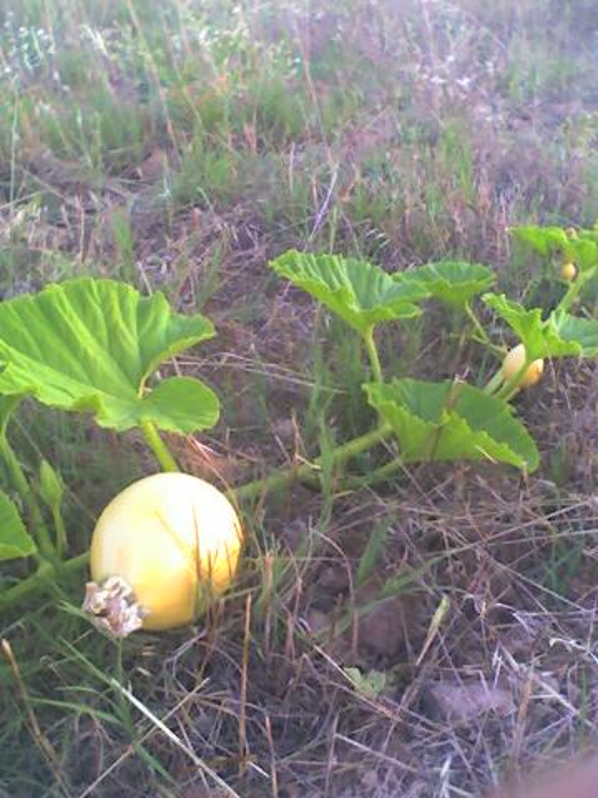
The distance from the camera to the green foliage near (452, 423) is one hundred seventy-three centimetres.
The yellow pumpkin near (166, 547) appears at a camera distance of one hundred sixty-six centimetres.
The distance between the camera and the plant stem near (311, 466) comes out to one hundred eighty-three centimetres.
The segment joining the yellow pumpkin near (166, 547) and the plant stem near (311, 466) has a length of twenty-four centimetres.
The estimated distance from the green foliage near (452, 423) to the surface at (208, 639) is thirty-four centimetres.
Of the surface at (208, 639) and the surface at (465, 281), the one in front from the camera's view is the surface at (208, 639).
